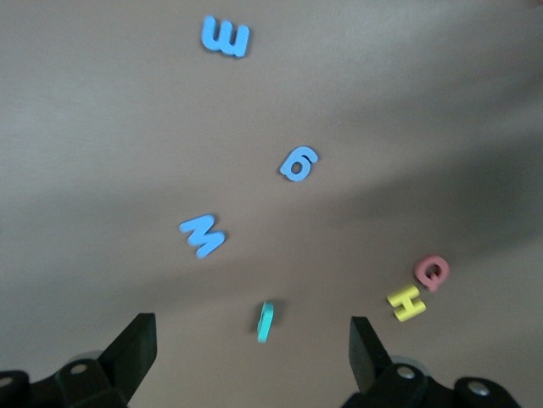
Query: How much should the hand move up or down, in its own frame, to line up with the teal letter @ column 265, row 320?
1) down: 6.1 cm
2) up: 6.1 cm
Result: 1
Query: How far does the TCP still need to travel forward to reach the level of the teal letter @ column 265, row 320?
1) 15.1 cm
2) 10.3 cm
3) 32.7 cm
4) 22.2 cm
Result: 1
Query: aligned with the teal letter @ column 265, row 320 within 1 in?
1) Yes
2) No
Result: 2
